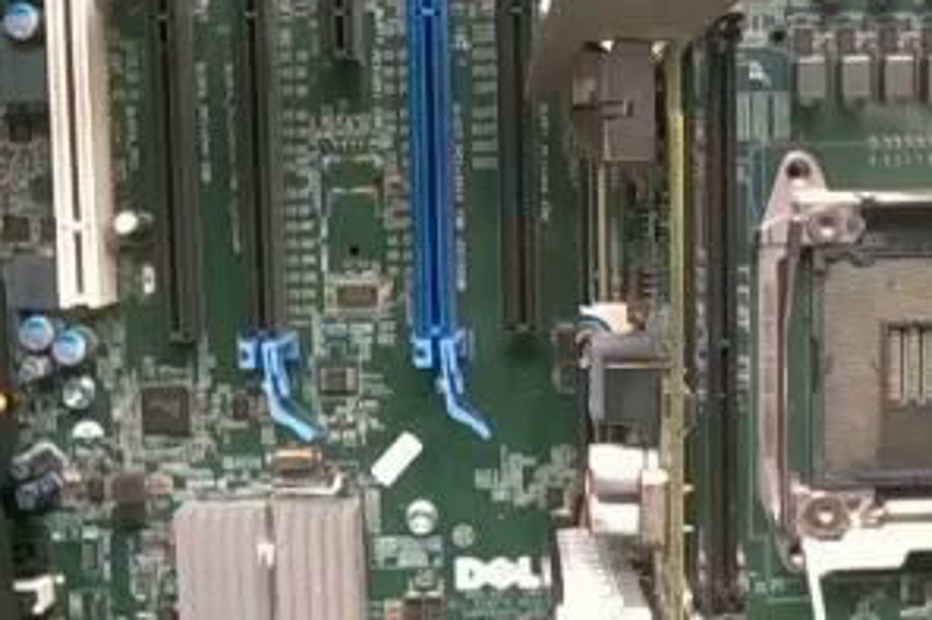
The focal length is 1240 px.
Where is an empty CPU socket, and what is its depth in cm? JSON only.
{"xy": [911, 347], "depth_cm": 30.2}
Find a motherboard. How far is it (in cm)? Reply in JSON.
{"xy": [329, 457], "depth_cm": 30.2}
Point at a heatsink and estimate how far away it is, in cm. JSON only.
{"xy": [269, 583], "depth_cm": 29.9}
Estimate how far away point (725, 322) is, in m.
0.30
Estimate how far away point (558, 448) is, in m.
0.30
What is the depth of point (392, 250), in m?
0.30
